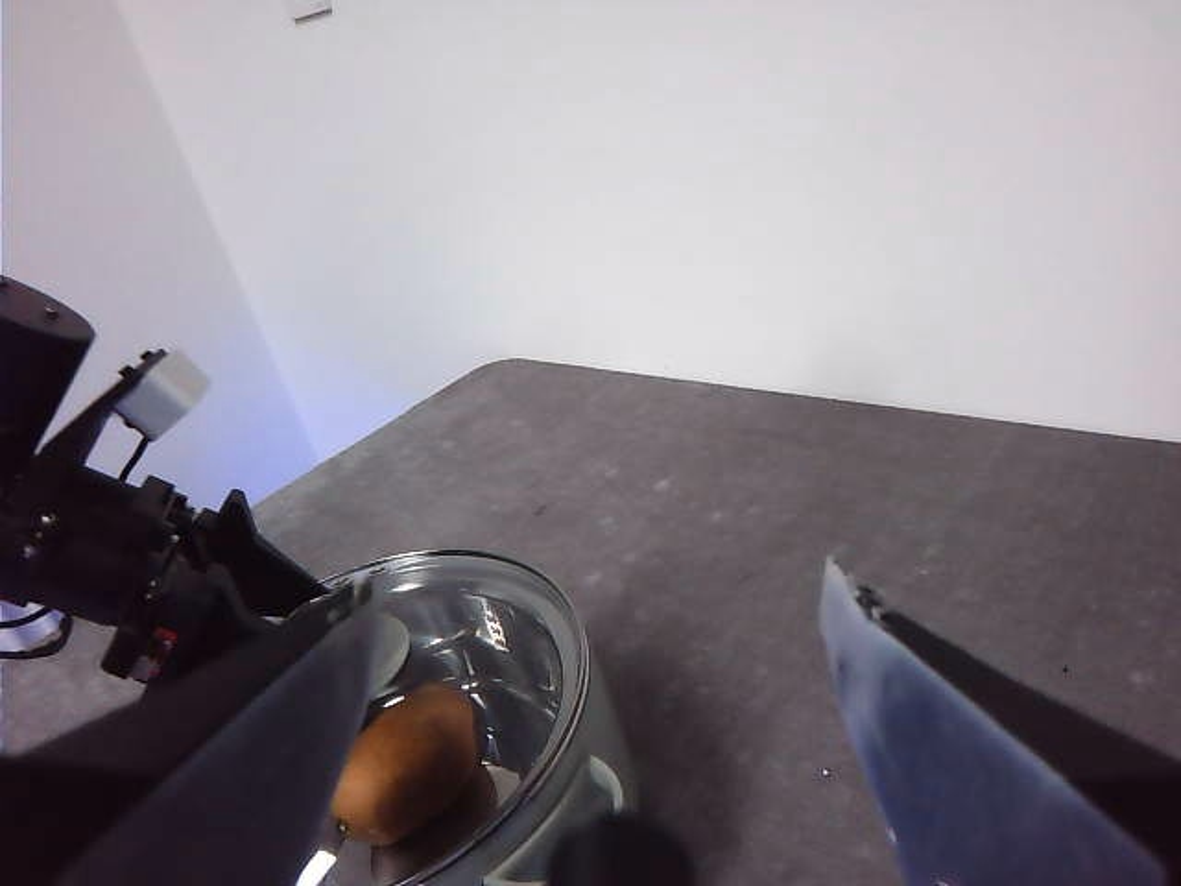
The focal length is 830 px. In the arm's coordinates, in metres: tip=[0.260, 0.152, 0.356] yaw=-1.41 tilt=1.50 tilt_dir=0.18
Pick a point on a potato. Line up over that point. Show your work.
Potato: at (406, 763)
Where the gripper would land: below the image
Error right in the image: about -0.138 m
Error up in the image: about 0.208 m
Image right, in the arm's axes = (cos(yaw), sin(yaw)) = (cos(-1.41), sin(-1.41)) = (0.160, -0.987)
Image up, in the arm's axes = (-sin(yaw), cos(yaw)) = (0.987, 0.160)
Move = error right * image right + error up * image up = -0.138 * (0.160, -0.987) + 0.208 * (0.987, 0.160) = (0.183, 0.169) m
New position = tip + move = (0.260, 0.152) + (0.183, 0.169) = (0.443, 0.321) m
Distance to move = sqrt(0.183^2 + 0.169^2) = 0.249 m
Lined up before moving (within 0.02 m)? 0.249 >= 0.02, so no
